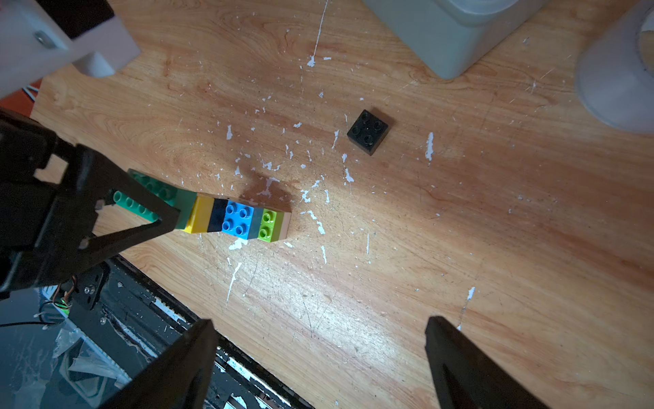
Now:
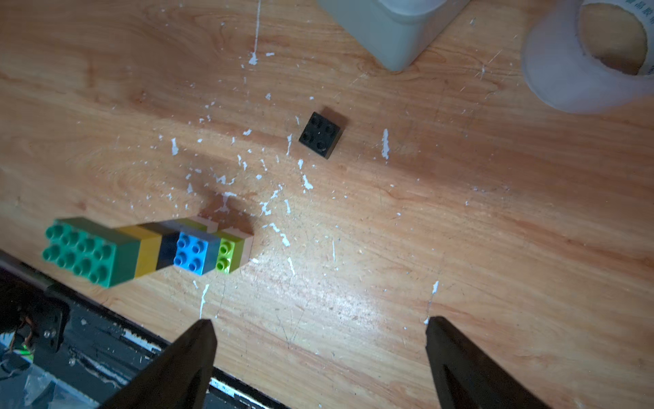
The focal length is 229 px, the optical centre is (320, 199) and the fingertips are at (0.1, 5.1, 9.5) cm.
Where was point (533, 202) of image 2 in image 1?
[583, 217]
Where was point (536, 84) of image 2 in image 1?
[591, 101]
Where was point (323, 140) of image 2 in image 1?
[371, 135]
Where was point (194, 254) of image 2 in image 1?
[241, 218]
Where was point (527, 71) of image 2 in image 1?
[580, 88]
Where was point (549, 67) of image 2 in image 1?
[605, 83]
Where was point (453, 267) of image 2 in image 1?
[492, 275]
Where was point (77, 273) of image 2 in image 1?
[140, 212]
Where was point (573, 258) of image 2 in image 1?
[627, 280]
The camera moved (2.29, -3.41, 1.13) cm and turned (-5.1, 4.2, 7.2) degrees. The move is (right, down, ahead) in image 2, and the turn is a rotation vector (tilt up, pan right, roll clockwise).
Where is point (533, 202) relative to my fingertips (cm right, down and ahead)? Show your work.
Match in image 1: (583, 217)
Lens distortion: small
Corrected for the turn = (583, 217) rotated by (5.1, -4.2, -7.2) degrees = (547, 166)
Shift in y = 166 - 202 = -36 px
Pixels from centre = 166 - 199 = -33 px
Depth = (focal length * move down - pixels from centre * move ahead) / shift = (229 * (-3.41) - (-33) * 1.13) / (-36) = (-780.89 - (-37.29)) / (-36) = -743.6 / (-36) = 20.7 cm
Right of the camera = (x - centre x) * depth / focal length = (533 - 320) * 20.7 / 229 = 19.3 cm
Down from the camera = (y - centre y) * depth / focal length = (202 - 199) * 20.7 / 229 = 0.3 cm
From the fingertips = (right, down, depth) - fingertips = (19.3, 0.3, 20.7) - (0.1, 5.1, 9.5) = (19.2, -4.8, 11.2) cm
Is that point where the fingertips would close? no
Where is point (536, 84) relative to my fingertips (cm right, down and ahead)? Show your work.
Match in image 1: (591, 101)
Lens distortion: small
Corrected for the turn = (591, 101) rotated by (5.1, -4.2, -7.2) degrees = (551, 53)
Shift in y = 53 - 84 = -31 px
Pixels from centre = 53 - 199 = -146 px
Depth = (focal length * move down - pixels from centre * move ahead) / shift = (229 * (-3.41) - (-146) * 1.13) / (-31) = (-780.89 - (-164.98)) / (-31) = -615.91 / (-31) = 19.9 cm
Right of the camera ≈ 18.9 cm
Down from the camera ≈ -9.3 cm
From the fingertips = (right, down, depth) - fingertips = (18.9, -9.3, 19.9) - (0.1, 5.1, 9.5) = (18.8, -14.4, 10.4) cm
Is that point where the fingertips would close? no
